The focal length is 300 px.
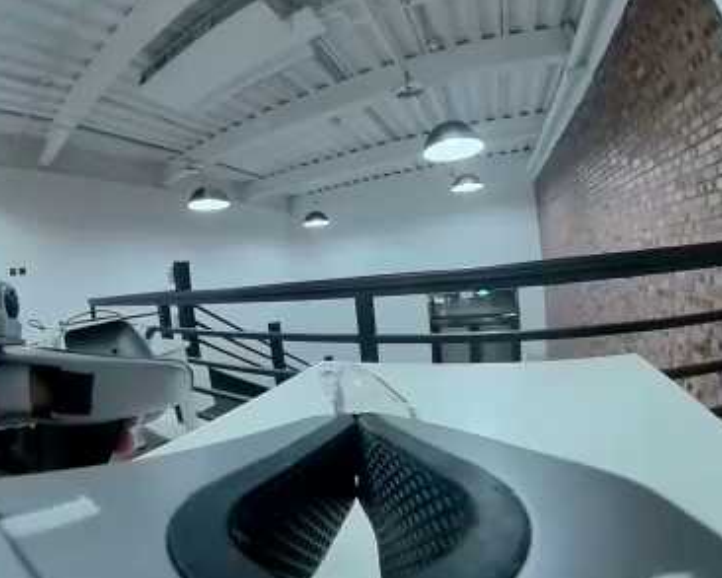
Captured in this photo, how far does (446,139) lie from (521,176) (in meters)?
3.695

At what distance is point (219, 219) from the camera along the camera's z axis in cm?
487.9

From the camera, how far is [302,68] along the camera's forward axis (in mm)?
2404

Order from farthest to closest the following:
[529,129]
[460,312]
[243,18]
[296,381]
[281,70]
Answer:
[460,312], [529,129], [281,70], [243,18], [296,381]

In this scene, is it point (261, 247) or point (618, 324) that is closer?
point (618, 324)

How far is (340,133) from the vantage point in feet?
13.034

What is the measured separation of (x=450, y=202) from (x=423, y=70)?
3.082 m

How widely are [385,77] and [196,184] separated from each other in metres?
3.628

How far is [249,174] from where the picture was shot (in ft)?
16.793

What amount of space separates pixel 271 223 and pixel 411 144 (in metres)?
3.263

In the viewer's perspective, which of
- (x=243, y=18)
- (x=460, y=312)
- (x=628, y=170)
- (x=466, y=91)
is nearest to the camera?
(x=243, y=18)

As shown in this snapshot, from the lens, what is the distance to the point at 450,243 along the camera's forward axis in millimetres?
5272

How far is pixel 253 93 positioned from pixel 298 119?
570mm

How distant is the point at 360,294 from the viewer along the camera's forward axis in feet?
3.601

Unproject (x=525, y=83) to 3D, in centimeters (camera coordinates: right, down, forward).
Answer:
(197.5, -240.6, 280.9)

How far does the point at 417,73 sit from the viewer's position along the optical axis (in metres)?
2.353

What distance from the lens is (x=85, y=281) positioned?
2922 millimetres

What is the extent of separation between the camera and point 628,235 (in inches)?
69.26

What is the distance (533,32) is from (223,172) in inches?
192.07

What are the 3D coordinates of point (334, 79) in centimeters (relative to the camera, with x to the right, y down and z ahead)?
(-27.4, -216.7, 266.5)

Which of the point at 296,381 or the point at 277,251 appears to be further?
the point at 277,251

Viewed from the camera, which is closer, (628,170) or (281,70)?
(628,170)

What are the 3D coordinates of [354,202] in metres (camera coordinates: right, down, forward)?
(-0.138, -1.764, 5.871)
